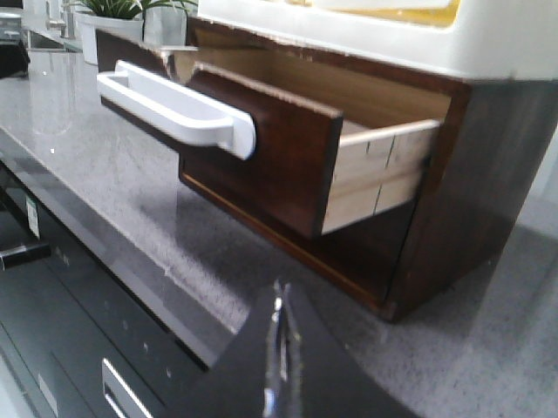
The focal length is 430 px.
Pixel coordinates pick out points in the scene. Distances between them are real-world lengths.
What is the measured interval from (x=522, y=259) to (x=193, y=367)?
39.9 centimetres

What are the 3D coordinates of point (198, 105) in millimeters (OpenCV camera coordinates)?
(-58, -66, 298)

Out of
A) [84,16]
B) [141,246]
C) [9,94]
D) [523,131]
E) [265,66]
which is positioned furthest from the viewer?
[84,16]

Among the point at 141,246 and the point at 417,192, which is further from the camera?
the point at 141,246

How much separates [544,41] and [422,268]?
212mm

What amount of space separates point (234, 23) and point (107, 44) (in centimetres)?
12.8

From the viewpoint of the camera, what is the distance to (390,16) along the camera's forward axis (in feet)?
1.07

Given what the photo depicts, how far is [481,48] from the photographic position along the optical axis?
29.4cm

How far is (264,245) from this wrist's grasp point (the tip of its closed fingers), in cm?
34.4

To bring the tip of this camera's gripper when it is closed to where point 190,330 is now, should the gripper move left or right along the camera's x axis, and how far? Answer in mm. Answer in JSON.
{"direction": "left", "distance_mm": 83}

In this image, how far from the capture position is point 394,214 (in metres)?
0.34

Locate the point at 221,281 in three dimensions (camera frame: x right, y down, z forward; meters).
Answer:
(-0.056, 0.075, 0.393)

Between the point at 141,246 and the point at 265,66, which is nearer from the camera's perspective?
the point at 141,246

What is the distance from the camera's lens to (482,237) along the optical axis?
0.45 m

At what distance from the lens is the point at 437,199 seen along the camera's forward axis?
0.32m

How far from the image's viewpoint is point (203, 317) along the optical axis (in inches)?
14.28

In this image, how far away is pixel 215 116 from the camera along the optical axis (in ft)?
0.94

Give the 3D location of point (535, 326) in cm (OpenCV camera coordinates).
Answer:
(23.4, 11.7, 39.8)

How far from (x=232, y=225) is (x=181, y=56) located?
200 mm

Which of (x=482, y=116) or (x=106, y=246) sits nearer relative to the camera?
(x=482, y=116)

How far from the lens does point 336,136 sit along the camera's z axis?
0.23m

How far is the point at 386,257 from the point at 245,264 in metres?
0.14

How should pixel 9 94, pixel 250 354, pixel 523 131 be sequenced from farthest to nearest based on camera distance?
1. pixel 9 94
2. pixel 523 131
3. pixel 250 354

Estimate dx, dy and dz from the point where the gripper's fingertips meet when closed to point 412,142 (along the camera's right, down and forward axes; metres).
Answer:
(0.088, -0.071, 0.173)

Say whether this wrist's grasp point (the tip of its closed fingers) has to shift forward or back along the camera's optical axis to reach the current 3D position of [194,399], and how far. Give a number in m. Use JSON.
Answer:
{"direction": "back", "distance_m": 0.051}

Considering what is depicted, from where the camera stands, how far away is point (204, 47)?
494 mm

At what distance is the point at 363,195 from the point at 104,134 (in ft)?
1.85
